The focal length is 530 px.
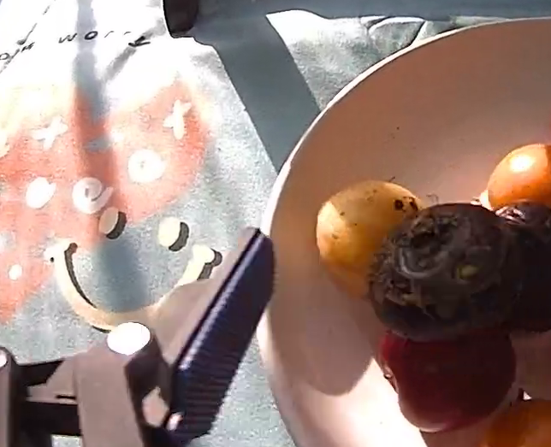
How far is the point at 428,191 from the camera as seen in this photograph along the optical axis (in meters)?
0.210

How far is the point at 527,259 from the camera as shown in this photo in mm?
141

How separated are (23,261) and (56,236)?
2.1 centimetres

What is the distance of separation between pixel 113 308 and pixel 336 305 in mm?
94

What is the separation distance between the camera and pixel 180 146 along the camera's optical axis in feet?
0.828

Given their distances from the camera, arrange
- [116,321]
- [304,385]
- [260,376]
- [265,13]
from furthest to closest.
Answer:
[265,13]
[116,321]
[260,376]
[304,385]

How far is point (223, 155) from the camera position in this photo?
0.245m

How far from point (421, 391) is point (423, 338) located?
1.7 centimetres

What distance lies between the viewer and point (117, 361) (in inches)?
3.20

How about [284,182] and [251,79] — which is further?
[251,79]

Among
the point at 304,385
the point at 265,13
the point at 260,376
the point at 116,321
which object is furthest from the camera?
the point at 265,13

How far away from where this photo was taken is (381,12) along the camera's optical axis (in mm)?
284

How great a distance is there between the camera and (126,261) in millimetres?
223

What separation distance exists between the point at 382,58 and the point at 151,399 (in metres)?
0.225

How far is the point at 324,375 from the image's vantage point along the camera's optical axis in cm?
16.4

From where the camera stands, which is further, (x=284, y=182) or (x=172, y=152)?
(x=172, y=152)

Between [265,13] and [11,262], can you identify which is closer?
[11,262]

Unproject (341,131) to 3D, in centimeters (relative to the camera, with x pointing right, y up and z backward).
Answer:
(2.6, 3.7, -20.7)

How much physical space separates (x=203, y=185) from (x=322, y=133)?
0.065 m

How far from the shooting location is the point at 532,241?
0.141 metres

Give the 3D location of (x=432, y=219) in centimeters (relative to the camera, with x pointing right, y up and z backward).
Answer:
(4.3, 0.1, -14.0)

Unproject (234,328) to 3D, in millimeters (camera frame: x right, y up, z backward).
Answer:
(-9, -20, -99)

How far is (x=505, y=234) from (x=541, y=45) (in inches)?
5.45
